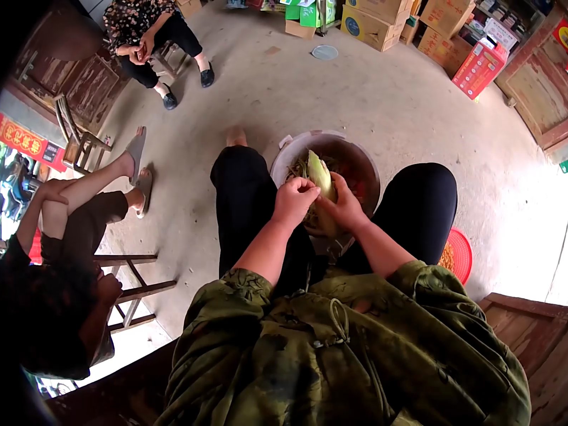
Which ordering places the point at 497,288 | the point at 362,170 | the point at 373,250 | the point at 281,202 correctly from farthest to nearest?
the point at 497,288
the point at 362,170
the point at 281,202
the point at 373,250

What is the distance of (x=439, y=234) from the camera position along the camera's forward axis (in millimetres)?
427

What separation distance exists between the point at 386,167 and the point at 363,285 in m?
0.747

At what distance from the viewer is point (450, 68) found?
0.905 m

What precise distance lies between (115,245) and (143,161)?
1.770 ft

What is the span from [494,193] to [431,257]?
0.972m

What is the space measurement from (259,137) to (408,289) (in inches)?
35.44

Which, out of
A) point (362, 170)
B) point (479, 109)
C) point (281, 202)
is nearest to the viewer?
point (281, 202)

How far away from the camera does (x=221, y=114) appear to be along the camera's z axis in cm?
105.3

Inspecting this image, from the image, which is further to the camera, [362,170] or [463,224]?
[463,224]

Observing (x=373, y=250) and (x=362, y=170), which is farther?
(x=362, y=170)

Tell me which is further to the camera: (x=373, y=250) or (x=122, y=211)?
(x=122, y=211)

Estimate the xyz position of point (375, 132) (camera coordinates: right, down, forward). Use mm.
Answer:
(426, -380, 918)

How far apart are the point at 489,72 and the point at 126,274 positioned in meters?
2.474

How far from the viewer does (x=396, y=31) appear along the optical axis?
87.7 centimetres

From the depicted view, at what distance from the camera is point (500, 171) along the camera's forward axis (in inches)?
33.09

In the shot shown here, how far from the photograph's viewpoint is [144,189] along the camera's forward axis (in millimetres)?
1013

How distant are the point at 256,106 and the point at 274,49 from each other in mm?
511

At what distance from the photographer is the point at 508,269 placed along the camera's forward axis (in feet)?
2.524

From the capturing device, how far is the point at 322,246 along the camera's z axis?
87.7 centimetres

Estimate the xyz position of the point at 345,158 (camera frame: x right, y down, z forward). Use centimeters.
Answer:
(20.4, -18.7, 70.4)

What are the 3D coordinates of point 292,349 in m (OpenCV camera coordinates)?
(0.004, 0.154, 0.212)

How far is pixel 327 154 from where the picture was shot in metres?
0.734
